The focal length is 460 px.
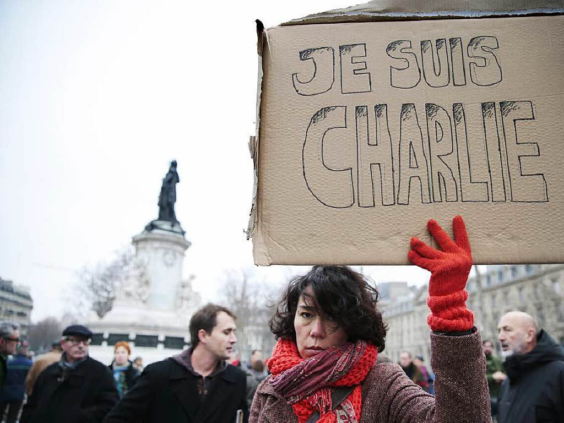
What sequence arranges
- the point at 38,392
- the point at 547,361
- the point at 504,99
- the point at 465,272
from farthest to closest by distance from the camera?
the point at 38,392, the point at 547,361, the point at 504,99, the point at 465,272

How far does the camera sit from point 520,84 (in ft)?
5.58

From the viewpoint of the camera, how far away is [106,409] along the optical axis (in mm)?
4465

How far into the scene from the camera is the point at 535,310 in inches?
1453

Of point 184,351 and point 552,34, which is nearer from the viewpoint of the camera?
point 552,34

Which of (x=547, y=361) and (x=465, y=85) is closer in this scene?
(x=465, y=85)

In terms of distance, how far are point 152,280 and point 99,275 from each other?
869 inches

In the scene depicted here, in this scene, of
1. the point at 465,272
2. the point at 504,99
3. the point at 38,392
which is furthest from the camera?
the point at 38,392

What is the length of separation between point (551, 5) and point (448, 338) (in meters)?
1.37

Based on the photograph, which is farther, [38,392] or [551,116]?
[38,392]

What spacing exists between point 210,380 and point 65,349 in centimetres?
227

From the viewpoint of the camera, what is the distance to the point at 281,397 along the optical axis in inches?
72.2

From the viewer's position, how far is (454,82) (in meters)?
1.74

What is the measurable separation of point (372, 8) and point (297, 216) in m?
0.91

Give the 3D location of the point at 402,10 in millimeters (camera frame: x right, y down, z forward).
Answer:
(481, -804, 1819)

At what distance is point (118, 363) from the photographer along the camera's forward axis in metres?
7.43

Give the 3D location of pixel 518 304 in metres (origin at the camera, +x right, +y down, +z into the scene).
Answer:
(21.75, 8.53, 41.88)

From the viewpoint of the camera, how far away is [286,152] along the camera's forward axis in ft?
5.60

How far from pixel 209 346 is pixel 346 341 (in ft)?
6.65

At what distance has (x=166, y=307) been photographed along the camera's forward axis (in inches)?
745

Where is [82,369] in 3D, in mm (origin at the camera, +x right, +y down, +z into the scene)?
(-2032, 1612, 4637)

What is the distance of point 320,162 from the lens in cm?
169

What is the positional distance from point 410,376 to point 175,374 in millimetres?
4705
